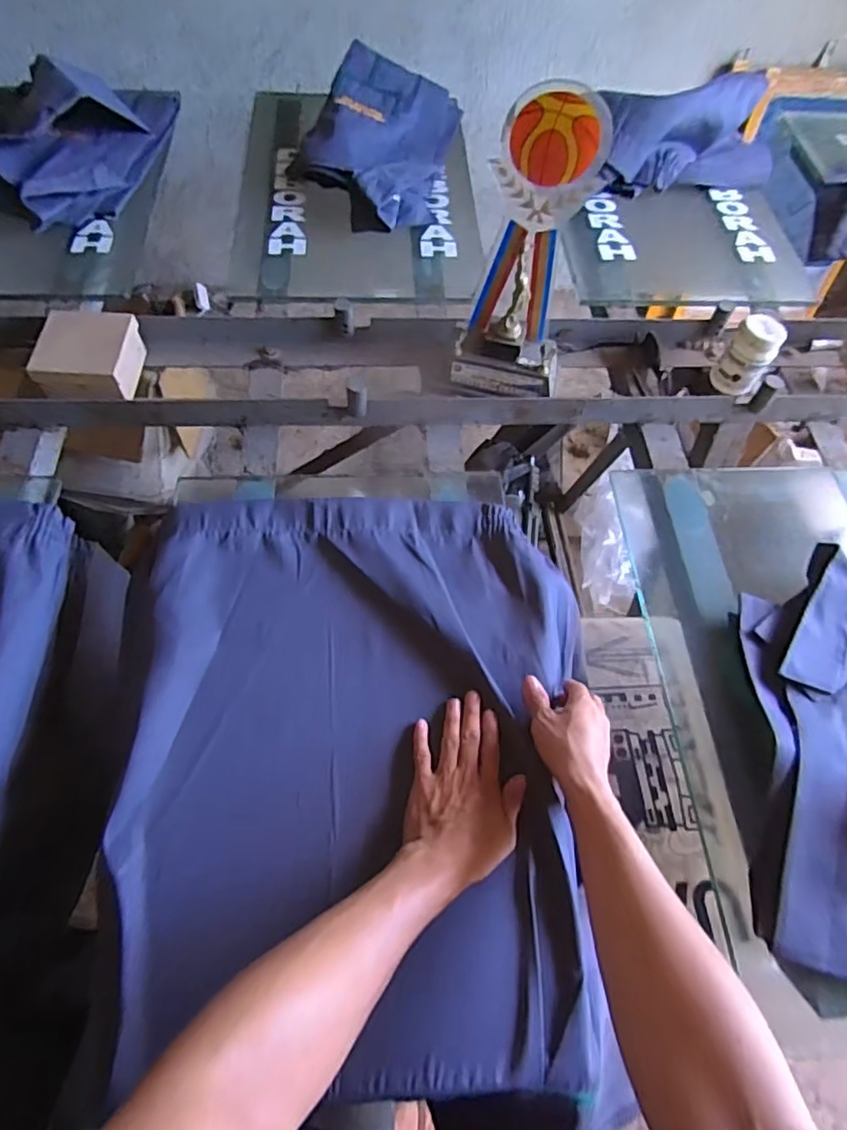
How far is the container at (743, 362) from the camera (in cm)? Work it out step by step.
Edge pixels: (772, 315), (724, 394)
Real size ≈ 13.0 cm
Size in the image = √((772 - 724)² + (394 - 315)²) = 92 px
Focal length ≈ 590 px
Depth = focal length · real size / size in the image = 590 · 13.0 / 92 = 83.4 cm
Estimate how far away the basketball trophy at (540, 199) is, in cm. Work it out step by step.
Edge pixels: (566, 81), (501, 395)
Real size ≈ 37.9 cm
Size in the image = √((566 - 501)² + (395 - 81)²) = 321 px
Depth = focal length · real size / size in the image = 590 · 37.9 / 321 = 69.7 cm
